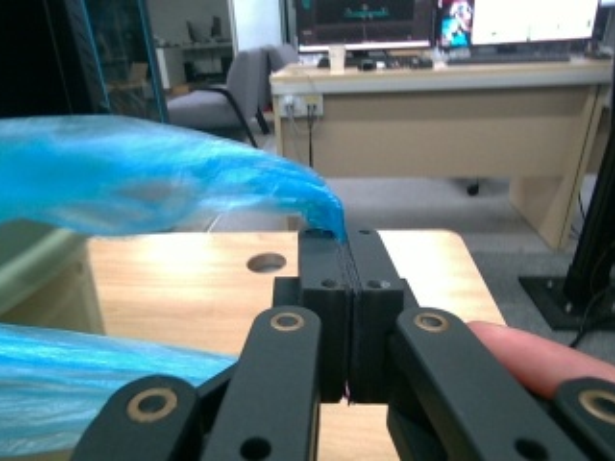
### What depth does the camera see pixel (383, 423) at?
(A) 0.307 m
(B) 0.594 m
(A) 0.307 m

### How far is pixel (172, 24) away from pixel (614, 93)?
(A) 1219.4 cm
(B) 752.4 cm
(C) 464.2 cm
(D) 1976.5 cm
(C) 464.2 cm

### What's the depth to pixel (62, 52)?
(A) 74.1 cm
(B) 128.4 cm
(B) 128.4 cm

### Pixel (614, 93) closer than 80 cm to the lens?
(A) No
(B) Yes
(A) No

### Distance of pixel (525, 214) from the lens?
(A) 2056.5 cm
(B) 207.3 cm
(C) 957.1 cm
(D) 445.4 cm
(B) 207.3 cm

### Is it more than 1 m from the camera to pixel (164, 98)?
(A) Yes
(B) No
(A) Yes

